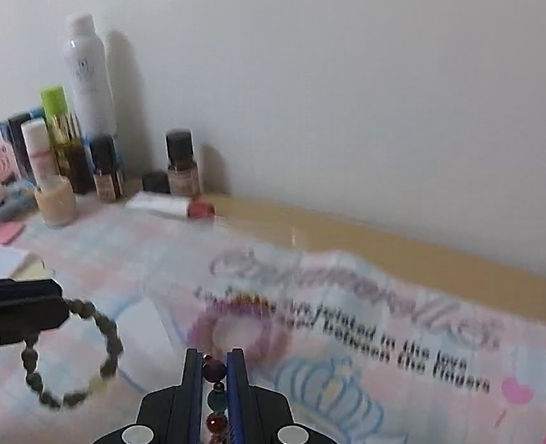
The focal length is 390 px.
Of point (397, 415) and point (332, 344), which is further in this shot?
point (332, 344)

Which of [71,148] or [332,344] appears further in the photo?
[71,148]

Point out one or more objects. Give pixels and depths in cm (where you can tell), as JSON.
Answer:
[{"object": "dark red bead bracelet", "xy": [215, 425]}, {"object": "pastel checked cartoon mat", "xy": [405, 437], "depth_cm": 22.2}]

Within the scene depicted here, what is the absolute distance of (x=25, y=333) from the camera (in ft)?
0.459

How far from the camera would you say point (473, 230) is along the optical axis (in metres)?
0.396

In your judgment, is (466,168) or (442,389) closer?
(442,389)

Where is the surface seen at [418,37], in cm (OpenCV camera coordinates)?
(14.5, -17.9, 33.2)

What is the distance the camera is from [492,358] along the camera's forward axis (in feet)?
0.903

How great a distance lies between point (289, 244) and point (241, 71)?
199mm

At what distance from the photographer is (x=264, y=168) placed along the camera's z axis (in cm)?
46.7

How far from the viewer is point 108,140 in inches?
17.63

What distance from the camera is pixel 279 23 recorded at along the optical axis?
1.235ft

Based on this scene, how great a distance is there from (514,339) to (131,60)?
0.526 m

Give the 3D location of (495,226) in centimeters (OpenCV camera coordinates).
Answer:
(24.6, -0.2, 38.3)

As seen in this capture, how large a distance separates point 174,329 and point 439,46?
1.160ft

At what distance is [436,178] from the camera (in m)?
0.391

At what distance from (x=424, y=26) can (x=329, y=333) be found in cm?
29.4

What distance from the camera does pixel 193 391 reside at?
0.092 m
